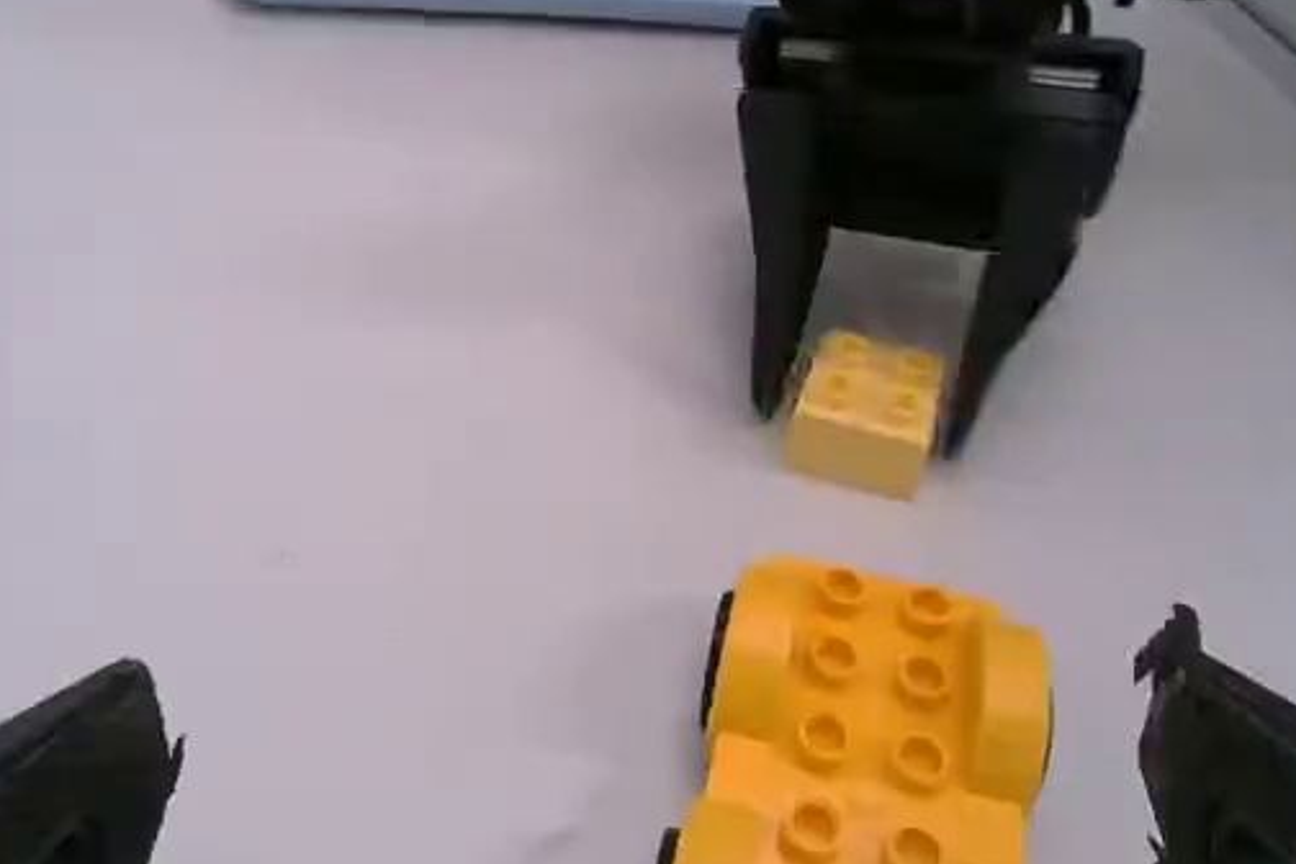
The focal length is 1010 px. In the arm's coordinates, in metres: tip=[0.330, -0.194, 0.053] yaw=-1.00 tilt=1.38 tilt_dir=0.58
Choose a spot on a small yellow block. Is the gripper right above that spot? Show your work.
Small yellow block: at (862, 417)
Spot straight below the gripper: below the picture
Gap right in the picture ≈ 0.048 m
Gap up in the picture ≈ 0.123 m
Picture right, in the arm's axes = (cos(yaw), sin(yaw)) = (cos(-1.00), sin(-1.00)) = (0.540, -0.841)
Picture up, in the arm's axes = (-sin(yaw), cos(yaw)) = (0.841, 0.540)
Move = gap right * picture right + gap up * picture up = 0.048 * (0.540, -0.841) + 0.123 * (0.841, 0.540) = (0.129, 0.026) m
New position = tip + move = (0.330, -0.194) + (0.129, 0.026) = (0.459, -0.168) m
Distance to move = sqrt(0.129^2 + 0.026^2) = 0.132 m
Lined up (within 0.02 m)? 0.132 >= 0.02, so no
